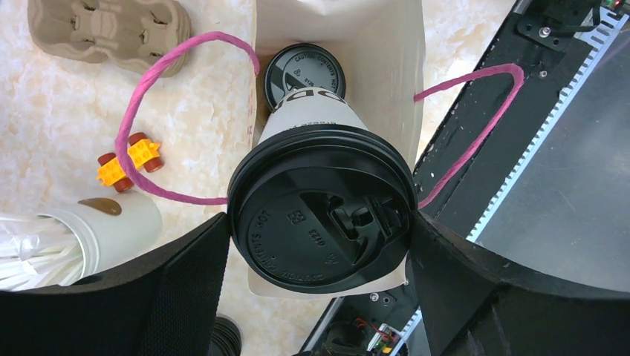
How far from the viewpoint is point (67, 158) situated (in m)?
0.539

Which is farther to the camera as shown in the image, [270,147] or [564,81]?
[564,81]

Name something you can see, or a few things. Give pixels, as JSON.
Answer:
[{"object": "black-lidded white paper cup", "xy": [312, 122]}, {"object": "white paper bag", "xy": [386, 44]}]

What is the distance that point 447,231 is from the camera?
118 millimetres

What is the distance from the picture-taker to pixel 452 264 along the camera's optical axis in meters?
0.098

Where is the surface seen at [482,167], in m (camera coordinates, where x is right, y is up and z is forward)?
(0.232, 0.015, 0.457)

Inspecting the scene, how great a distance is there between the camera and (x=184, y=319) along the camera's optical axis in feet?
0.313

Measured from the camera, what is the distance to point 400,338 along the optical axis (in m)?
0.509

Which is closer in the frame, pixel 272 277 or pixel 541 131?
pixel 272 277

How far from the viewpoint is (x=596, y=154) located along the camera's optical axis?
43.6 centimetres

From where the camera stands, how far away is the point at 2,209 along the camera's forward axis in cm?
56.9

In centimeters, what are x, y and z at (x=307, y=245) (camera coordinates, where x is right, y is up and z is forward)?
(-0.5, -3.0, 14.4)

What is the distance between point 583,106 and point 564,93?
30mm

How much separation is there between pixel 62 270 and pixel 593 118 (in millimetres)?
699

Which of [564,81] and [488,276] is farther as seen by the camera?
[564,81]

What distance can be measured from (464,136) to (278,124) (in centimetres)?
37.2

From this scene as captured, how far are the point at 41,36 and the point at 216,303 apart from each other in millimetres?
525

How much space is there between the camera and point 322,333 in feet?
1.715
